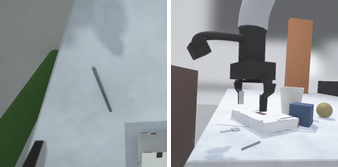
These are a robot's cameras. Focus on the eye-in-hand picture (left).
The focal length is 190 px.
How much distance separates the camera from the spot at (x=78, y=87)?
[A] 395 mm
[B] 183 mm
B
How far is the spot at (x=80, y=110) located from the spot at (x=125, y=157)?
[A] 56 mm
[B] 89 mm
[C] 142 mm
B
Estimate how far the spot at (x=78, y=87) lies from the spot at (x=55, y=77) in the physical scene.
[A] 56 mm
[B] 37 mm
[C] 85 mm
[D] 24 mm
D
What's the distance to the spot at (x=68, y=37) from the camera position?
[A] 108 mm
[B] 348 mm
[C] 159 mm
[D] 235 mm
C
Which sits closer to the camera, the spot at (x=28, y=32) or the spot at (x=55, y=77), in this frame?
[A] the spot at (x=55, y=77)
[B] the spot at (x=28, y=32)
A
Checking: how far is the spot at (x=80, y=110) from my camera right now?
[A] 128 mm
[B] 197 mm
B
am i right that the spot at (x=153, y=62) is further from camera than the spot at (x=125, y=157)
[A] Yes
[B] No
B
